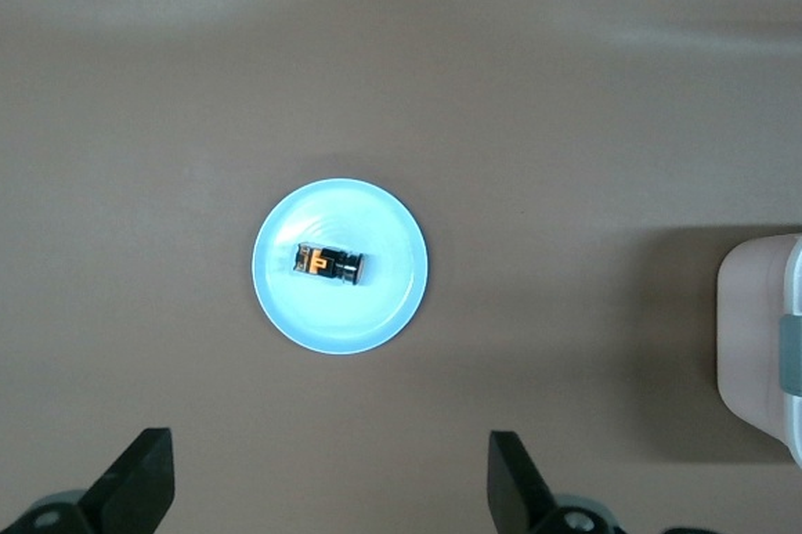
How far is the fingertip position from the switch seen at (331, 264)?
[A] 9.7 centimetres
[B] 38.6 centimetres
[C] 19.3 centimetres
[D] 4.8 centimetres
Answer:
[B]
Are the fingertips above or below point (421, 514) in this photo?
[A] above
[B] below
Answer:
[A]
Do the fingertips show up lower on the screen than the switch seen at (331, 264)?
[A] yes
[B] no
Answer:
[A]
